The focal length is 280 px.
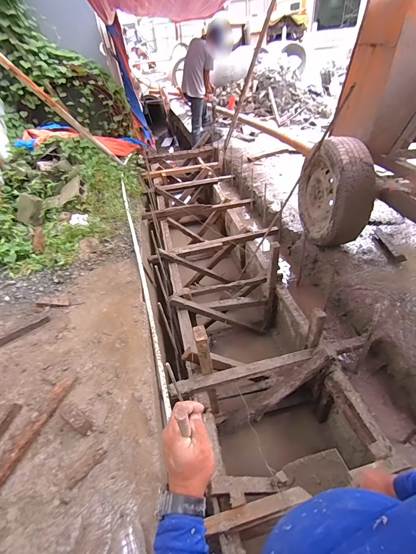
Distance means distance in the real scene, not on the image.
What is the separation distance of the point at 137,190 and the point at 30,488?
215.6 cm

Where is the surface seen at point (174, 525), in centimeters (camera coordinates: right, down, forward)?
(-4.5, 33.4, 37.6)

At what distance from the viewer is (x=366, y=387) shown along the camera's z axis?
1.199 m

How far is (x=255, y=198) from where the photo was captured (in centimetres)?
231.4

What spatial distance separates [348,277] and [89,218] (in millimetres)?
1648

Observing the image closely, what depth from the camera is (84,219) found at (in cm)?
188.7

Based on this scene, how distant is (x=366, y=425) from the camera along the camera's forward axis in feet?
3.336

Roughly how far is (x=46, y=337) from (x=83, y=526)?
31.18 inches

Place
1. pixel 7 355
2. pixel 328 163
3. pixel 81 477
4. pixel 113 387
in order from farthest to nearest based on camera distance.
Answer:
pixel 328 163 > pixel 7 355 > pixel 113 387 > pixel 81 477

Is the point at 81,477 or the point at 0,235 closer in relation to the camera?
the point at 81,477

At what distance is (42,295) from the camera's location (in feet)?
4.901

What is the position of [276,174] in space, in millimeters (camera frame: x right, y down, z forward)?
(613, -928, 2525)

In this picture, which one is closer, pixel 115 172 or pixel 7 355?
pixel 7 355

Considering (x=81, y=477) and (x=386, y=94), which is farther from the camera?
(x=386, y=94)

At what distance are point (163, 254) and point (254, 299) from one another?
65.7 cm

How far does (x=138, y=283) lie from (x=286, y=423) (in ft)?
3.484

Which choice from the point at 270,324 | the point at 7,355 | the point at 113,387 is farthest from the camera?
the point at 270,324

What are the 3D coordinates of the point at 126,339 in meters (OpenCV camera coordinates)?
(-0.367, 0.284, 1.268)

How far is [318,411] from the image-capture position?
1.368m

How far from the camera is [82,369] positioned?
1.164 metres

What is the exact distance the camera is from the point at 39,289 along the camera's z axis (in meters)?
1.533

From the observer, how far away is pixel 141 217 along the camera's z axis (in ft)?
7.052

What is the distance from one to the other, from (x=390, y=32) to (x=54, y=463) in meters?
2.134
